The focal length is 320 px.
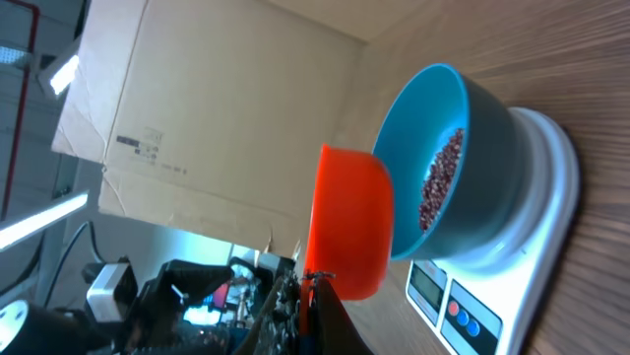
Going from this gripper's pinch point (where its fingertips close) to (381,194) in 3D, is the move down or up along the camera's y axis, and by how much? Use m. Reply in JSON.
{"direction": "up", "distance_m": 0.027}

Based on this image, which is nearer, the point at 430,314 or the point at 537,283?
the point at 537,283

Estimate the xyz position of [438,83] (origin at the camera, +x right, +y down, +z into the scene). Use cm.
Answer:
(11.2, -8.2, 28.2)

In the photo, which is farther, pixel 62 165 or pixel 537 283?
pixel 62 165

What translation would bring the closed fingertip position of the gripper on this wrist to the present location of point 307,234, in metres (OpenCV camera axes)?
(-0.017, 0.168, 1.028)

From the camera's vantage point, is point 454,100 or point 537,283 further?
point 454,100

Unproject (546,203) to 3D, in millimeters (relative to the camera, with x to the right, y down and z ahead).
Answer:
(162, 19, 219)

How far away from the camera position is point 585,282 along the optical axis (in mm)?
206

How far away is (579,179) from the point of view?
227 millimetres

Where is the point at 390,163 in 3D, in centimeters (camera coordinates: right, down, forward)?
(8.5, -1.4, 35.1)

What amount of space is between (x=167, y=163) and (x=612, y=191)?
1082 mm

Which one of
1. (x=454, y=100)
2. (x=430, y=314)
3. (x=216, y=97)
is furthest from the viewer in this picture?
(x=216, y=97)

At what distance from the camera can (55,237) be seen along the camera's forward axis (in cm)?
380.8

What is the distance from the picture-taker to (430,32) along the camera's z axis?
548 mm

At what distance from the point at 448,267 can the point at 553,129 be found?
0.484 feet

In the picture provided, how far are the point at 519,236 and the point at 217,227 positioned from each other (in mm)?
1032

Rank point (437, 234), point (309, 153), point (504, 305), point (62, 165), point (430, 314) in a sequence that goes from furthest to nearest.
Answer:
1. point (62, 165)
2. point (309, 153)
3. point (430, 314)
4. point (504, 305)
5. point (437, 234)

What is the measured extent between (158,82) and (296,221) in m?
0.631

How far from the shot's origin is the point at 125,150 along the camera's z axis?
40.76 inches

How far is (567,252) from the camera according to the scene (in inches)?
8.72

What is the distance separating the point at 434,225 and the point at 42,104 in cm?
447.2

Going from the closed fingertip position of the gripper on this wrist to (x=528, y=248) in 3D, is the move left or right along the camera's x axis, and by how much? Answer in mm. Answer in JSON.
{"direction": "right", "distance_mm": 154}

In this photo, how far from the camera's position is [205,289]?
38.9 centimetres

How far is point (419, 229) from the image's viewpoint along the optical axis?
319 millimetres

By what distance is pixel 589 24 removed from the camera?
10.07 inches

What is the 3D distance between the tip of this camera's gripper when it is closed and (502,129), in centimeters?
18.4

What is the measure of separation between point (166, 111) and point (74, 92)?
286mm
